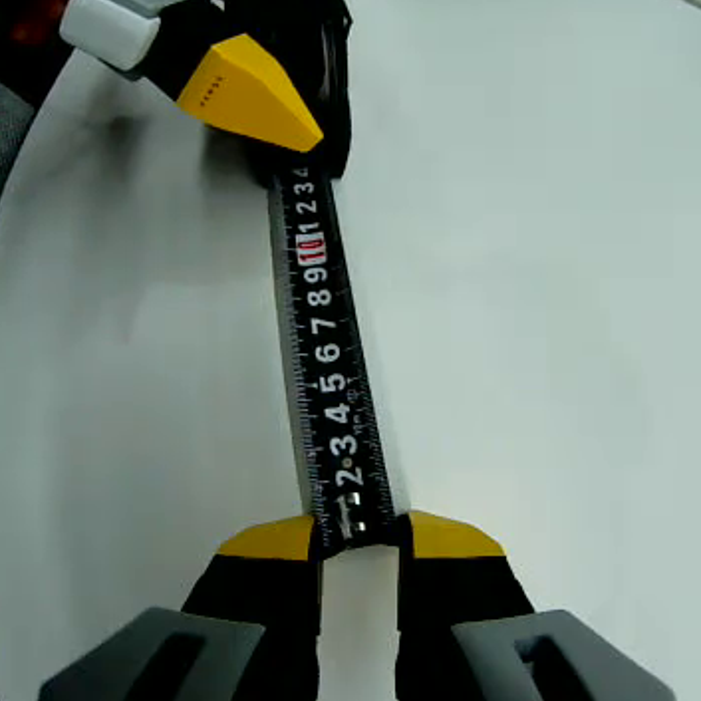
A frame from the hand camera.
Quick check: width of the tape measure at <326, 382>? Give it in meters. 0.024 m
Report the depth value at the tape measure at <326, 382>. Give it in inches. 4.9 in
